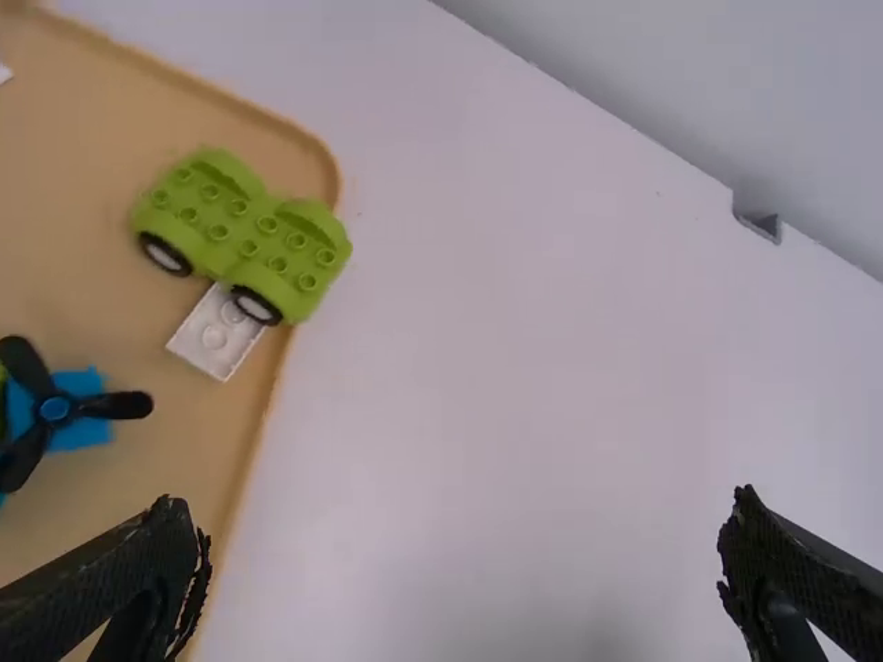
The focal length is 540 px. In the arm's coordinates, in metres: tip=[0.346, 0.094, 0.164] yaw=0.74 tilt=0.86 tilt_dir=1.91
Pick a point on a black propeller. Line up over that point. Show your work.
Black propeller: pixel (55, 408)
Going straight down, the gripper lands at: (291, 520)
Offset right in the image ≈ -0.099 m
Offset up in the image ≈ 0.043 m
Image right, in the arm's axes = (cos(yaw), sin(yaw)) = (cos(0.74), sin(0.74)) = (0.738, 0.674)
Image up, in the arm's axes = (-sin(yaw), cos(yaw)) = (-0.674, 0.738)
Move = offset right × image right + offset up × image up = -0.099 × (0.738, 0.674) + 0.043 × (-0.674, 0.738) = (-0.102, -0.035) m
Target = tip + move = (0.346, 0.094) + (-0.102, -0.035) = (0.244, 0.059) m
Length of the move = √((-0.102)² + (-0.035)²) = 0.108 m
Already lined up (within 0.02 m)? 0.108 ≥ 0.02, so no
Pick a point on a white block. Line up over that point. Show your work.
White block: pixel (215, 333)
Going straight down, the gripper lands at: (291, 520)
Offset right in the image ≈ -0.045 m
Offset up in the image ≈ 0.087 m
Image right, in the arm's axes = (cos(yaw), sin(yaw)) = (cos(0.74), sin(0.74)) = (0.738, 0.674)
Image up, in the arm's axes = (-sin(yaw), cos(yaw)) = (-0.674, 0.738)
Move = offset right × image right + offset up × image up = -0.045 × (0.738, 0.674) + 0.087 × (-0.674, 0.738) = (-0.092, 0.034) m
Target = tip + move = (0.346, 0.094) + (-0.092, 0.034) = (0.254, 0.128) m
Length of the move = √((-0.092)² + 0.034²) = 0.098 m
Already lined up (within 0.02 m)? 0.098 ≥ 0.02, so no
